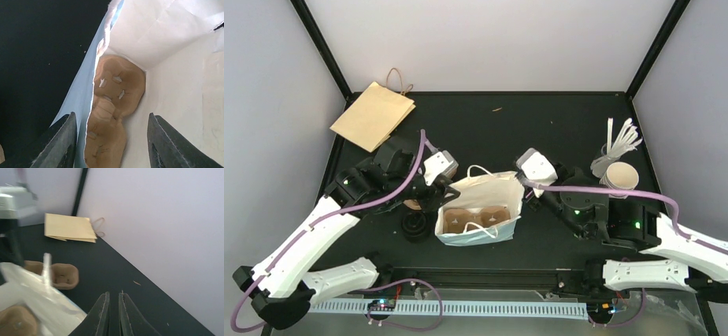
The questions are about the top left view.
Is the white bag at (184, 42) to the gripper's left or to its right?
Right

Please estimate how far the white bag at (184, 42) lies ahead of the gripper tips along its pointing axis.
0.170 meters

